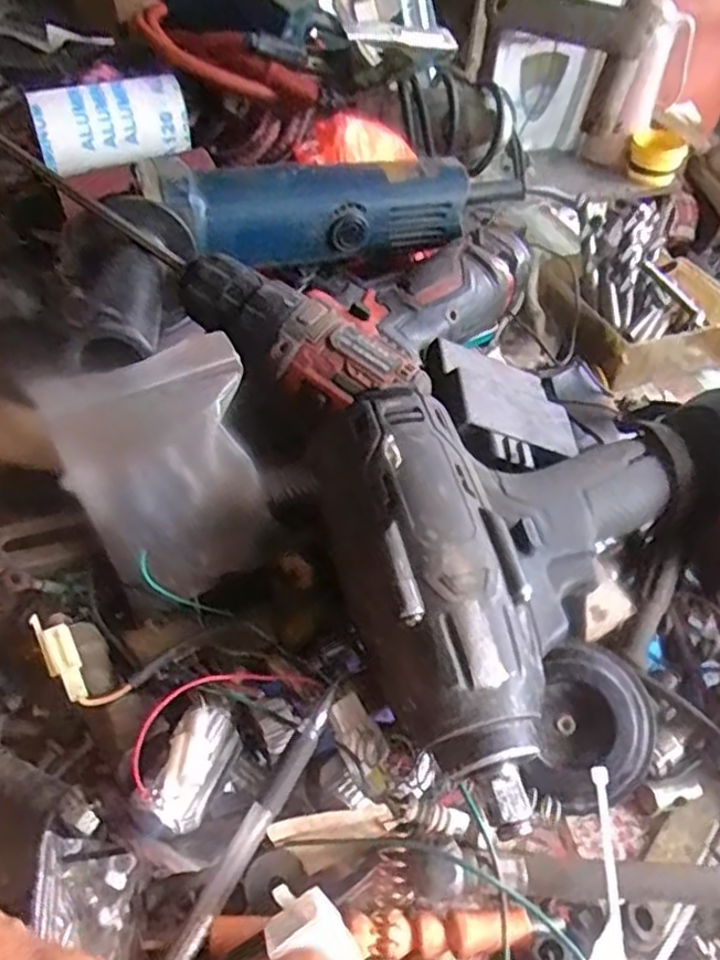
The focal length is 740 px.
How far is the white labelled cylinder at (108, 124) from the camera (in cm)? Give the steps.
Opposite edges: (35, 137), (186, 106)
Real size ≈ 12.5 cm
Size in the image = sqrt((186 - 35)^2 + (137 - 106)^2) = 154 px
Depth = focal length * real size / size in the image = 740 * 12.5 / 154 = 60.1 cm
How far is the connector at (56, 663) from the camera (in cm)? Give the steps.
Opposite edges: (37, 615), (72, 702)
Real size ≈ 3.8 cm
Size in the image = sqrt((72 - 37)^2 + (702 - 615)^2) = 94 px
Depth = focal length * real size / size in the image = 740 * 3.8 / 94 = 29.9 cm
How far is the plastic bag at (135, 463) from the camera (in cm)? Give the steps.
Opposite edges: (126, 367), (198, 597)
Real size ≈ 11.3 cm
Size in the image = sqrt((198 - 126)^2 + (597 - 367)^2) = 241 px
Depth = focal length * real size / size in the image = 740 * 11.3 / 241 = 34.7 cm
